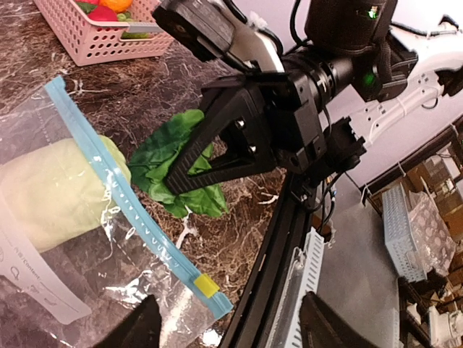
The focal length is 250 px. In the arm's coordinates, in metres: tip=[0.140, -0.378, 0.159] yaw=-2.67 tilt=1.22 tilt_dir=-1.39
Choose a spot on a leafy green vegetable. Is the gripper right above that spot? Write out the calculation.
Leafy green vegetable: at (155, 156)
Spot straight below the gripper: (130, 323)
Offset right in the picture ≈ -0.034 m (as if seen from straight overhead; perspective puts the point's pixel right of the landing spot)
Offset up in the picture ≈ 0.094 m
Picture right, in the arm's axes = (cos(yaw), sin(yaw)) = (cos(-2.67), sin(-2.67)) = (-0.891, -0.454)
Picture up, in the arm's axes = (-sin(yaw), cos(yaw)) = (0.454, -0.891)
Move = offset right * picture right + offset up * picture up = -0.034 * (-0.891, -0.454) + 0.094 * (0.454, -0.891) = (0.073, -0.068) m
Target = tip + move = (0.140, -0.378) + (0.073, -0.068) = (0.213, -0.446) m
Distance to move = sqrt(0.073^2 + (-0.068)^2) = 0.100 m
Lined up (within 0.02 m)? 0.100 >= 0.02, so no
